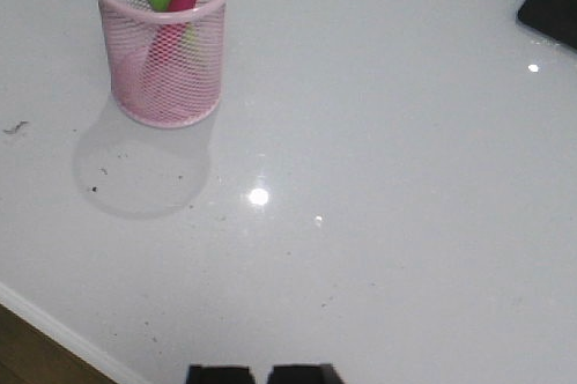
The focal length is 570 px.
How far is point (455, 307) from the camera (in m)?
0.367
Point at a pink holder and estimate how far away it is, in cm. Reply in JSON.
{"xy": [164, 54], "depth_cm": 35.3}
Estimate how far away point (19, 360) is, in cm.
100.9
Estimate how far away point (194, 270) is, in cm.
36.2
